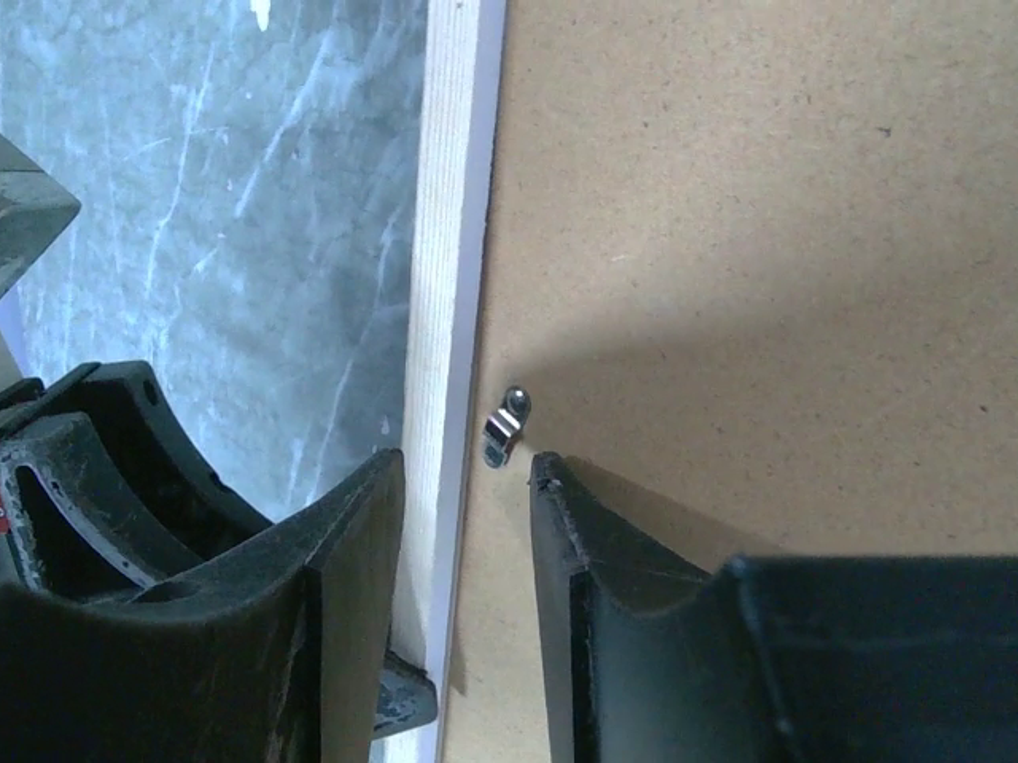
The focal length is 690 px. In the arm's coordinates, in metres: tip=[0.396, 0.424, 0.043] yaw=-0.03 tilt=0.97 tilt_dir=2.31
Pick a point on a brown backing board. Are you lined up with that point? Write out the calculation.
Brown backing board: pixel (821, 277)
Where the gripper would land if it went straight down: (509, 451)
Offset right in the picture ≈ 0.064 m
Offset up in the picture ≈ 0.043 m
Picture right, in the arm's axes = (cos(yaw), sin(yaw)) = (cos(-0.03), sin(-0.03)) = (1.000, -0.030)
Picture up, in the arm's axes = (-sin(yaw), cos(yaw)) = (0.030, 1.000)
Move = offset right × picture right + offset up × picture up = 0.064 × (1.000, -0.030) + 0.043 × (0.030, 1.000) = (0.065, 0.041) m
Target = tip + move = (0.396, 0.424) + (0.065, 0.041) = (0.461, 0.465) m
Length of the move = √(0.065² + 0.041²) = 0.077 m
Lined up (within 0.02 m)? 0.077 ≥ 0.02, so no
